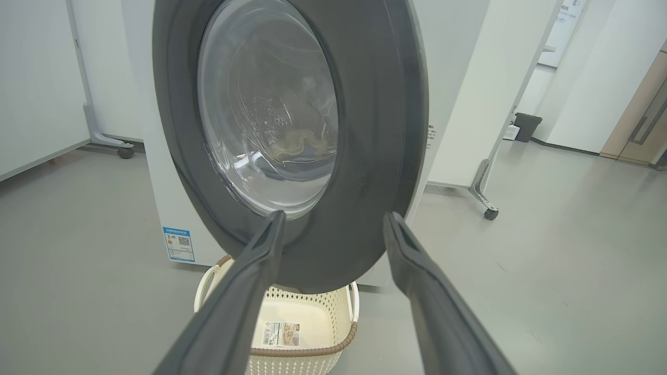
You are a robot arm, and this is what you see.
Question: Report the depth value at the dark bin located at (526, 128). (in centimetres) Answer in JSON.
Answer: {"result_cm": 305.0}

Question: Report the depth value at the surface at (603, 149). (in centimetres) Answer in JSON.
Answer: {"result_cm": 300.8}

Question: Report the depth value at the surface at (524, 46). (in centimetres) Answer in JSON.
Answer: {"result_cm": 100.6}

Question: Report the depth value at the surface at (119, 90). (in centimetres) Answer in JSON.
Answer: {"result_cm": 109.5}

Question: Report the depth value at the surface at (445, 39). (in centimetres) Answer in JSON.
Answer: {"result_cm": 40.8}

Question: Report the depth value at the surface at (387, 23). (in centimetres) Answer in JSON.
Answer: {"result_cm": 17.5}

